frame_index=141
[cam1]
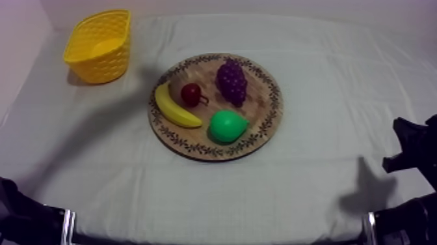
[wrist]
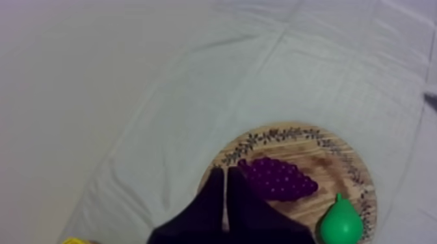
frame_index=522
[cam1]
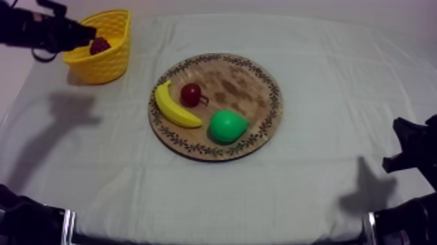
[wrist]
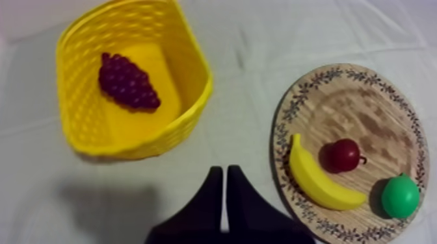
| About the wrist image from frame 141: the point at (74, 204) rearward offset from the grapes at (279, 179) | 0.143 metres. |
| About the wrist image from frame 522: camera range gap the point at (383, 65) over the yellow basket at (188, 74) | 0.081 metres. |
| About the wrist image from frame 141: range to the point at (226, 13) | 0.596 metres. |
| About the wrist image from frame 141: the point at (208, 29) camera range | 0.589 metres. |
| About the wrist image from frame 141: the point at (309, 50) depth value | 0.499 metres. |
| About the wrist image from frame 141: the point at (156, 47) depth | 0.536 metres. |
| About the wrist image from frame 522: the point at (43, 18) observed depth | 0.418 metres. |
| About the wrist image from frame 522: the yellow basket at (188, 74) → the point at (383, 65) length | 0.399 metres. |
